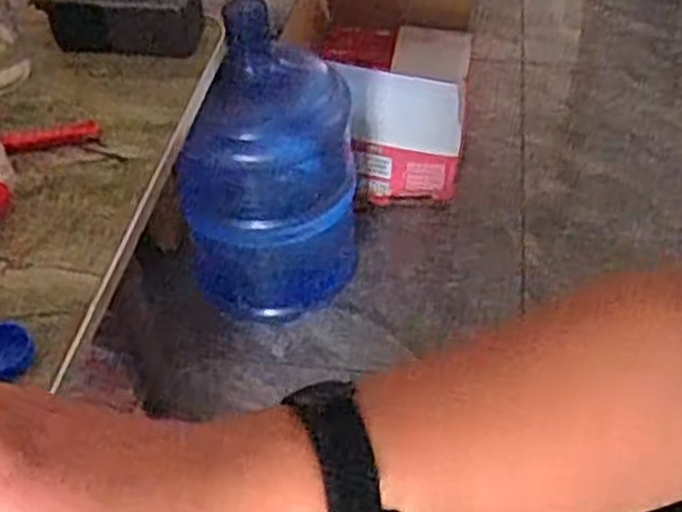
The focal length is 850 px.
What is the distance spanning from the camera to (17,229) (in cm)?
61.1

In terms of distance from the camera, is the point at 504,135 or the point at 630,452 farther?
the point at 504,135

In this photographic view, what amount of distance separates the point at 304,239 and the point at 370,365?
0.202m

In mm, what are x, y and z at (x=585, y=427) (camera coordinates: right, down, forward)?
(99, 70, 348)

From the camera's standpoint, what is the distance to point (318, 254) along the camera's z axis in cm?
119.1

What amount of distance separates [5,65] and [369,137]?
2.110 ft

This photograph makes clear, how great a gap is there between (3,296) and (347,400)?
1.076 feet

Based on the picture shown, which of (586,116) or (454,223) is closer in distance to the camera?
(454,223)

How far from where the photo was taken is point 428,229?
136.9 cm

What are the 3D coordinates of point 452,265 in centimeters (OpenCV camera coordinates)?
(17.3, 1.5, 132.6)

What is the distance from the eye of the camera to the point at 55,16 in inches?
30.12

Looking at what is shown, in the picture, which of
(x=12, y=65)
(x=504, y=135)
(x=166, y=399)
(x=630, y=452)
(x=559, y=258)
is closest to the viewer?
(x=630, y=452)

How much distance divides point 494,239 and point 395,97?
0.291m

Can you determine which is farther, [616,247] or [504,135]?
[504,135]

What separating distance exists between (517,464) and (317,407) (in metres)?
0.086

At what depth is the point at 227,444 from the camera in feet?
1.068

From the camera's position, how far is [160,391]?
107.7 cm

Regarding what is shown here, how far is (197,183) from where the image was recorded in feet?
3.389

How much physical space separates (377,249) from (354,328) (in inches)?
6.38

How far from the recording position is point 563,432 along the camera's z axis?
13.63 inches

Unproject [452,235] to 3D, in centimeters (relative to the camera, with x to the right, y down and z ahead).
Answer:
(17.8, -3.4, 136.4)

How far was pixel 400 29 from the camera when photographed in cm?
152.1

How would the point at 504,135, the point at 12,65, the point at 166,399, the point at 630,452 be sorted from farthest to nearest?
the point at 504,135 > the point at 166,399 > the point at 12,65 > the point at 630,452
